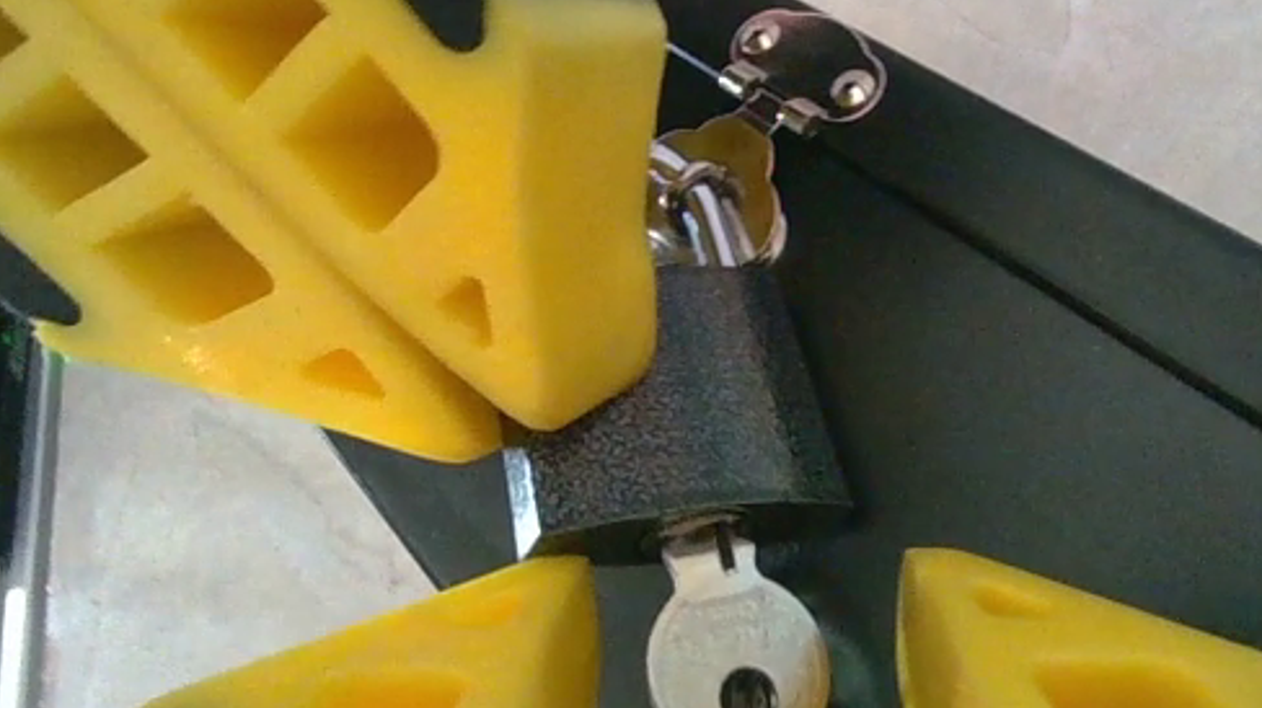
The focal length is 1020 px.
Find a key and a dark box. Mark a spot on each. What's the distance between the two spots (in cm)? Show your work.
Key: pixel (735, 657), depth ≈ 9.0 cm
Dark box: pixel (1154, 378), depth ≈ 9.6 cm
Gap in the image plane ≈ 4.7 cm
Depth gap = 9.6 − 9.0 = 0.6 cm
Straight-line distance = √(gap in the image plane² + depth gap²) = √(4.7² + 0.6²) = 4.7 cm
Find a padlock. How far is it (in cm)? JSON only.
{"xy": [689, 409], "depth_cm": 9.3}
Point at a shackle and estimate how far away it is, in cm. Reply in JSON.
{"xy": [702, 210], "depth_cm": 11.4}
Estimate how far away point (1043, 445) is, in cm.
9.9
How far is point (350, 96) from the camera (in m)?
0.072
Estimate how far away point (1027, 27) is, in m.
0.327
